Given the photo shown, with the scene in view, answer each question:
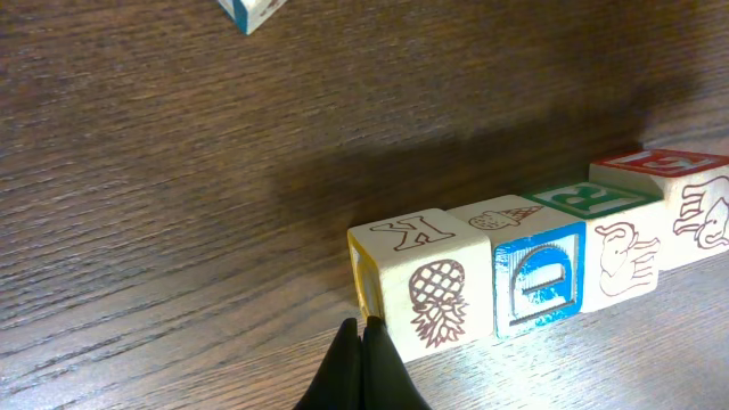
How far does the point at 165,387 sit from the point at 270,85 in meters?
0.094

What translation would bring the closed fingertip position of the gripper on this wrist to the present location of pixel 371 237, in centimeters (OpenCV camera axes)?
(0.3, -2.5, 0.8)

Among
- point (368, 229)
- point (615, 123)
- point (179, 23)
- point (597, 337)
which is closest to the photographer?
point (179, 23)

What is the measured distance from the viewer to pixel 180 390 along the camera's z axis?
112 mm

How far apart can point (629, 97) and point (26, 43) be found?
0.177 metres

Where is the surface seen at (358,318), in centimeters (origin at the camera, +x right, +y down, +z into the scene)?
(-0.2, 3.7, 12.3)

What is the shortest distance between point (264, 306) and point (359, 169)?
51mm

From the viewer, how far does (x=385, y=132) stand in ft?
0.359

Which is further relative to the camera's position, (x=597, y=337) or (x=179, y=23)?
(x=597, y=337)

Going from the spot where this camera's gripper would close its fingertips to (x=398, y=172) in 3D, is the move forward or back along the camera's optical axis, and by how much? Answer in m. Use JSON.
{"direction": "forward", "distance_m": 0.018}

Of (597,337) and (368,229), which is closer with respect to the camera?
(368,229)

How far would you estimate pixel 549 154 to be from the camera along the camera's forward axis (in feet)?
0.421

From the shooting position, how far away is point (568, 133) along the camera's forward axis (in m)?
0.129

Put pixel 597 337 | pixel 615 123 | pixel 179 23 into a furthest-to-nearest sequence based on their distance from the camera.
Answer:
pixel 597 337 > pixel 615 123 > pixel 179 23

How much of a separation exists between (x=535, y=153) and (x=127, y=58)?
0.123m

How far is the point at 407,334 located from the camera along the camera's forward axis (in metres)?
0.092

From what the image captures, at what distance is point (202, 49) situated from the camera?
9.0cm

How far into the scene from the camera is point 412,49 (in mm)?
105

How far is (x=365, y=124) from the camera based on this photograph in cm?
10.7

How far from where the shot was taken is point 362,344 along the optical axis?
78 mm

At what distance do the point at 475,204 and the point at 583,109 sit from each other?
51 millimetres

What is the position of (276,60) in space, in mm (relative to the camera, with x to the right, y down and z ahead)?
(-23, -38, 96)

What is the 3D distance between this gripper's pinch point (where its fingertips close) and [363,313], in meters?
0.023

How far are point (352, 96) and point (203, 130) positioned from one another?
0.041m

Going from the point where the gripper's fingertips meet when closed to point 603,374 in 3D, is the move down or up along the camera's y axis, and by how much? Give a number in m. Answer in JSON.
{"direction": "down", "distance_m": 0.044}

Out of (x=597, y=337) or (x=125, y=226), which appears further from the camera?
(x=597, y=337)

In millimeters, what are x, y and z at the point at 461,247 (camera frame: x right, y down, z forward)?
(24, 10, 91)
